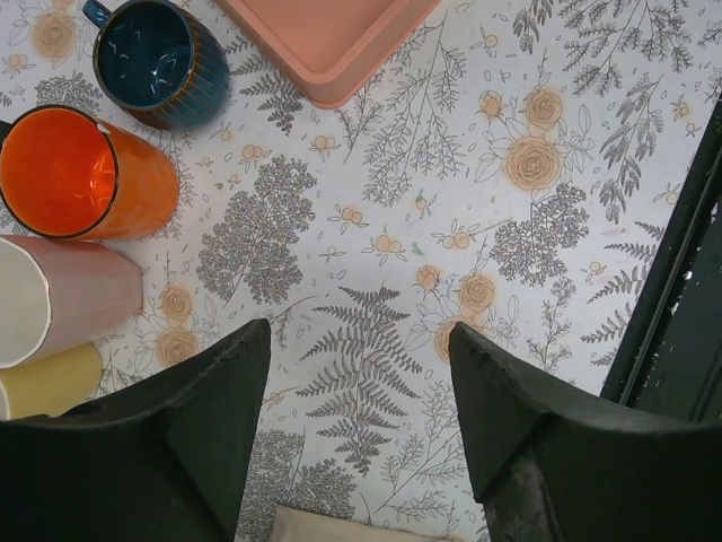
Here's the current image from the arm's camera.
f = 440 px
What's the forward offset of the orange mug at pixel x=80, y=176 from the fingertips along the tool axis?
The fingertips would draw even with the orange mug at pixel x=80, y=176 after a forward move of 206 millimetres.

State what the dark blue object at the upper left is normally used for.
It is a mug, normally used for drinking beverages such as coffee or tea.

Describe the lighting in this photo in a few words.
Soft, fairly even and slightly dim.

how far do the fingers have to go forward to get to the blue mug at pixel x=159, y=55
Looking down the gripper's axis, the fingertips are behind the blue mug at pixel x=159, y=55 by 275 millimetres.

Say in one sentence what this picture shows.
A black two-fingered gripper is over a white surface with a floral and fern pattern, with several colourful cups lying along the left and part of a pinkish-orange tray-like object at the top.

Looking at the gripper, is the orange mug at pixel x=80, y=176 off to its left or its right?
Relative to my fingers, the orange mug at pixel x=80, y=176 is on my left.

